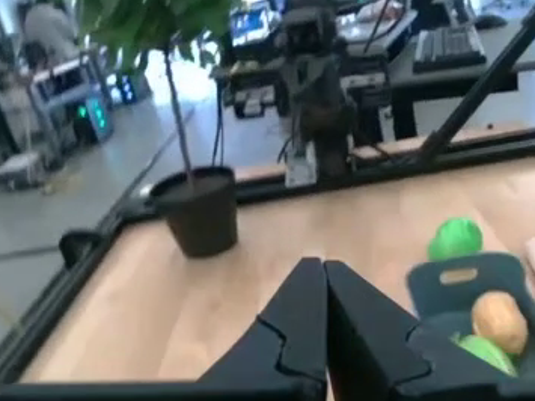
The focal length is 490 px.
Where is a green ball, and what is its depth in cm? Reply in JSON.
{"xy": [457, 241], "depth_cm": 51.8}
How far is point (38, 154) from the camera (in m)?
4.55
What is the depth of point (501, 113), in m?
0.96
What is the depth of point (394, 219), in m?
0.67
